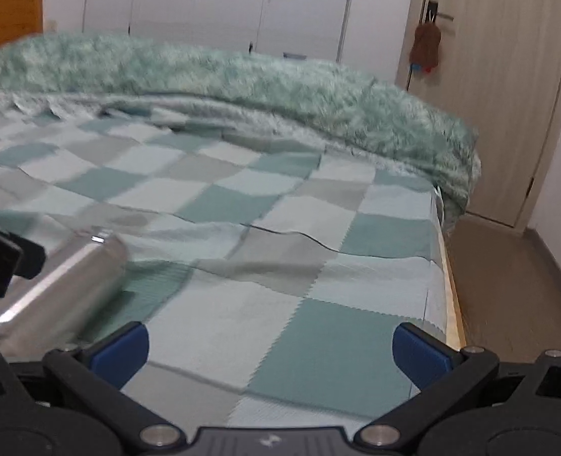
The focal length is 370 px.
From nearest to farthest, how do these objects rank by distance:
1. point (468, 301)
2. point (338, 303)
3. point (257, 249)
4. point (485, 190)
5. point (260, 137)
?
1. point (338, 303)
2. point (257, 249)
3. point (260, 137)
4. point (468, 301)
5. point (485, 190)

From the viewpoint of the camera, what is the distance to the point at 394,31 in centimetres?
163.1

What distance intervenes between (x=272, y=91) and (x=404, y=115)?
0.938 ft

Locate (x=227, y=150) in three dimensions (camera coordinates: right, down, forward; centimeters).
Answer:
(-9.4, -13.9, 65.5)

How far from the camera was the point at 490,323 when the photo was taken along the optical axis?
3.986 ft

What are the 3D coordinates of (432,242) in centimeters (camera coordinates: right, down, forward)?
(17.8, 1.6, 41.5)

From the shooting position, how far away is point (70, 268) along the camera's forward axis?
0.769 feet

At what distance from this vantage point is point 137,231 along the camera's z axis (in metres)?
0.373

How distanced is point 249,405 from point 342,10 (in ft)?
6.289

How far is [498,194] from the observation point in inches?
70.74

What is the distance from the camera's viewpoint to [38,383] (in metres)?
0.073

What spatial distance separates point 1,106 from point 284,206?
0.885 metres

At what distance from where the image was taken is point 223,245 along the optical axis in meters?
0.364

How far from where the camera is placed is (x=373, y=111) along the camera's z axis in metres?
0.740

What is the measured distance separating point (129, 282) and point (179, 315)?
6.5 cm

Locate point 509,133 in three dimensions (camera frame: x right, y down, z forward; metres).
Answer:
(1.201, -0.501, 1.655)

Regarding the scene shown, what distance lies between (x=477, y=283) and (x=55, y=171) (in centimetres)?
155.3

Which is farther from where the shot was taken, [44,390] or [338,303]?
[338,303]

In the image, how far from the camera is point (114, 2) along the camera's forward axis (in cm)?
193.7

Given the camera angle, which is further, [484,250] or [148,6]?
[148,6]

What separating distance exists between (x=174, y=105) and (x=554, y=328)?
1.513 m

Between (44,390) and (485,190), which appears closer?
(44,390)

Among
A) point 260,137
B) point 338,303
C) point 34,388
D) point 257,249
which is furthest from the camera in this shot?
point 260,137
